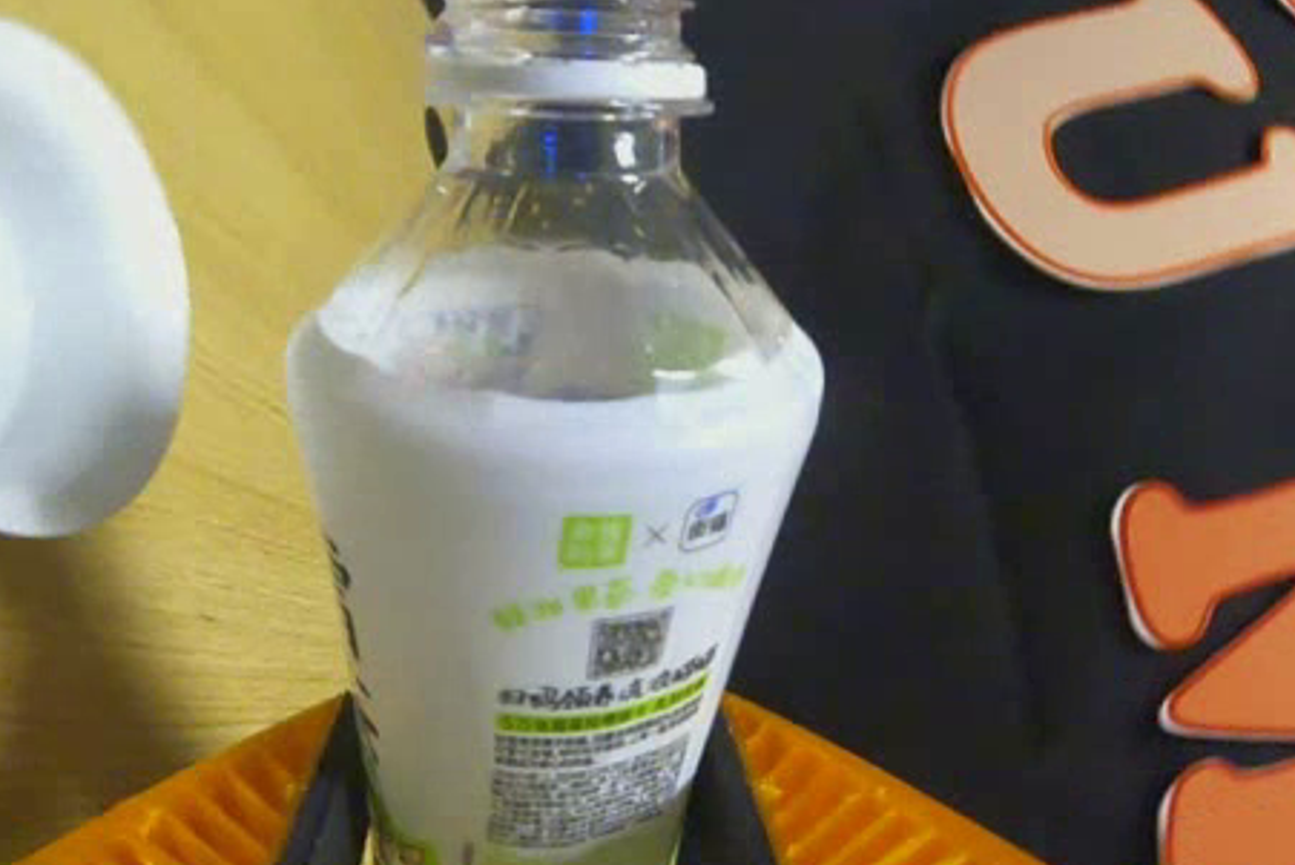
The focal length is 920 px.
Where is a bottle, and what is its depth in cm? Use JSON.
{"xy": [549, 363], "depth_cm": 8.2}
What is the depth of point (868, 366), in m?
0.564
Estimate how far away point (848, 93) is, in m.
0.676
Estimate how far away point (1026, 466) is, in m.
0.495
